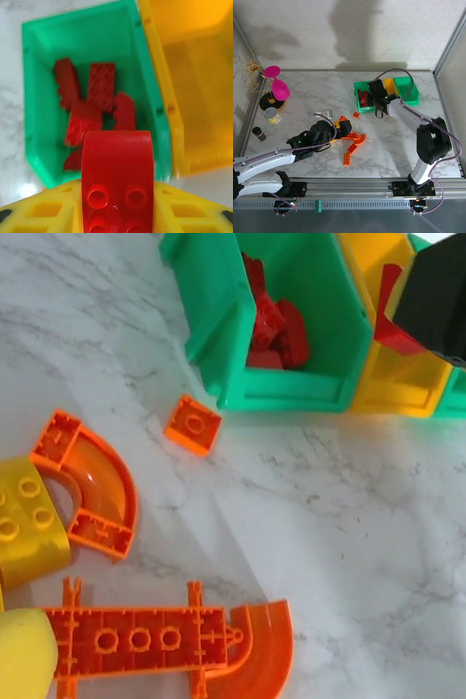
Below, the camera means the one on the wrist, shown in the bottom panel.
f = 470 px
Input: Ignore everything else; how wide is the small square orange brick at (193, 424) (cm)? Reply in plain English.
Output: Just about 3 cm.
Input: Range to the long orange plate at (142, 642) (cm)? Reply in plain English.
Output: About 23 cm from the camera.
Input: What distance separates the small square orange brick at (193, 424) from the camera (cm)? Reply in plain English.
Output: Depth: 31 cm.
